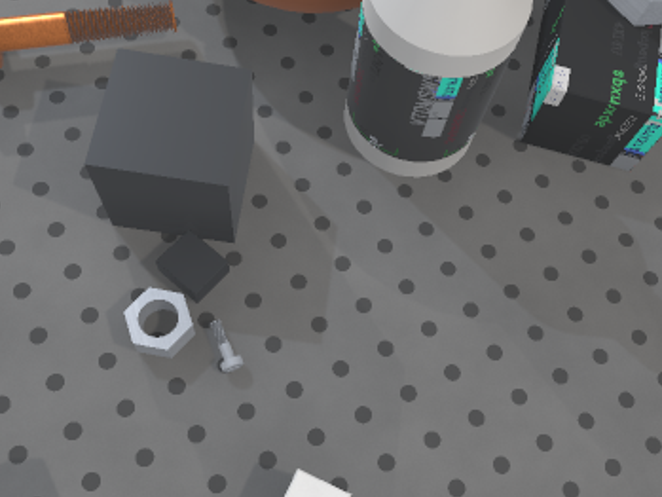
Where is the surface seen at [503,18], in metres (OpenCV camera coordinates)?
(0.066, -0.087, 0.285)

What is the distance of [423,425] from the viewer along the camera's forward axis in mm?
324

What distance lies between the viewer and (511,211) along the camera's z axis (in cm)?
37.0

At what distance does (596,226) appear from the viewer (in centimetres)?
37.0

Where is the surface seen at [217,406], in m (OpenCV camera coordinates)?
(-0.049, 0.068, 0.321)

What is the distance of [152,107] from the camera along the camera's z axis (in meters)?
0.312

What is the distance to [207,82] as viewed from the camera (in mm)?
318

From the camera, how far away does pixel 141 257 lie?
346mm

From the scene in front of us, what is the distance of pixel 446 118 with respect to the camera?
1.070ft

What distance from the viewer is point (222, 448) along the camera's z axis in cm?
31.4
